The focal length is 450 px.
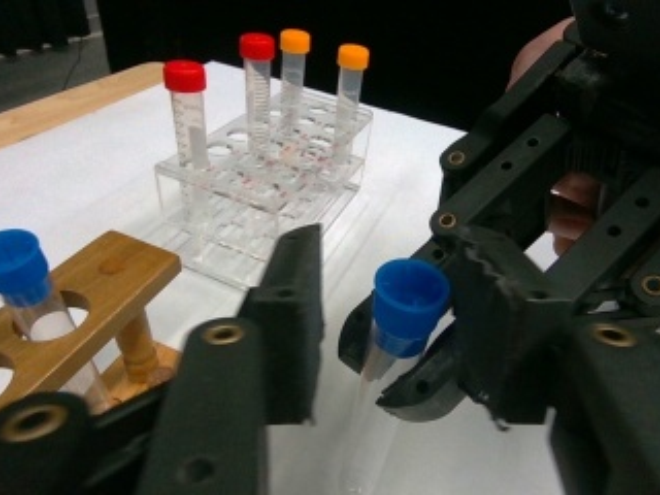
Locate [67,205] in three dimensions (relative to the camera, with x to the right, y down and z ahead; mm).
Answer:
(-193, -31, 337)

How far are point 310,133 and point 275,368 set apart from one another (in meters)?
0.26

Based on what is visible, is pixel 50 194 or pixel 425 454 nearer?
pixel 425 454

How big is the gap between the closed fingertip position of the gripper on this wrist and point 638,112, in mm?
80

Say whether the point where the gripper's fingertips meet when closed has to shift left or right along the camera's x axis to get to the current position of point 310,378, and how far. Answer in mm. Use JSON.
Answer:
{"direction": "left", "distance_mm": 18}

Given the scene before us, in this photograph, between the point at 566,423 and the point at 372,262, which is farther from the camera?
the point at 372,262

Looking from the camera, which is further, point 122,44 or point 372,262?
point 122,44

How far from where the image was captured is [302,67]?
336 millimetres

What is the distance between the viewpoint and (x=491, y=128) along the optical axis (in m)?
0.14

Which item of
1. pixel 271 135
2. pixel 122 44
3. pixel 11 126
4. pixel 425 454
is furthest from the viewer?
pixel 122 44

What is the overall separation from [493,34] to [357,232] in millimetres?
617

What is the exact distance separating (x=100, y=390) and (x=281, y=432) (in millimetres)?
84

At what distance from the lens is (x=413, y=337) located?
0.10 metres

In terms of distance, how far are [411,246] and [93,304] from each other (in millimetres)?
233

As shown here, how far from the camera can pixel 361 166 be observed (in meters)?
0.38

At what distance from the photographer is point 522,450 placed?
0.22 metres

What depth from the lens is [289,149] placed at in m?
0.30

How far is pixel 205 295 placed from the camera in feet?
0.93

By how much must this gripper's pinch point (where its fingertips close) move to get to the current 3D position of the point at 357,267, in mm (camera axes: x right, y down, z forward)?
(6, 6, 205)

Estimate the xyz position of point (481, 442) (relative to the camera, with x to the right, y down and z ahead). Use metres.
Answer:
(0.077, 0.099, 0.223)

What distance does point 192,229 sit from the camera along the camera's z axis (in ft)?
0.93

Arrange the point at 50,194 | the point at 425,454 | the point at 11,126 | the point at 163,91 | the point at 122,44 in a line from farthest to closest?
the point at 122,44
the point at 163,91
the point at 11,126
the point at 50,194
the point at 425,454

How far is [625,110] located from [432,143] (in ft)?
1.22

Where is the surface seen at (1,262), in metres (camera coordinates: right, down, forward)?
(-0.088, 0.004, 0.124)

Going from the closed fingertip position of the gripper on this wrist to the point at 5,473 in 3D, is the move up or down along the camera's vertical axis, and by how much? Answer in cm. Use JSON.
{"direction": "down", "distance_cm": 1.7}

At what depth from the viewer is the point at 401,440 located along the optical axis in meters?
0.22

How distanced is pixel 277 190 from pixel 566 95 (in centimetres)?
16.1
